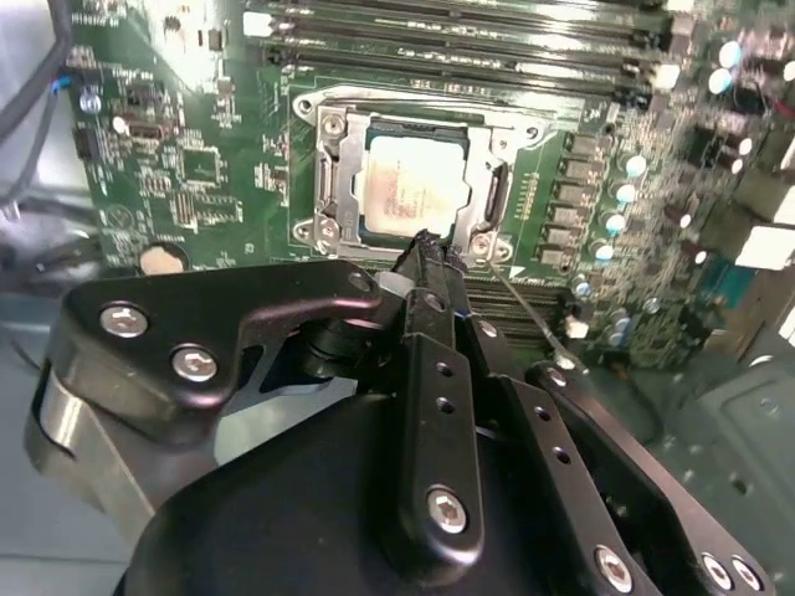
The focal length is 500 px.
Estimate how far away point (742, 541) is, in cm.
18.3
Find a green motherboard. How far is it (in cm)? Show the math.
Position in the image: (569, 137)
Endpoints: (90, 183), (738, 183)
Size in pixels = 738 - 90 = 648 px
True size ≈ 28.7 cm
Depth = focal length × true size / size in pixels = 500 × 28.7 / 648 = 22.1 cm
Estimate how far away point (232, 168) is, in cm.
21.4
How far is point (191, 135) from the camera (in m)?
0.206
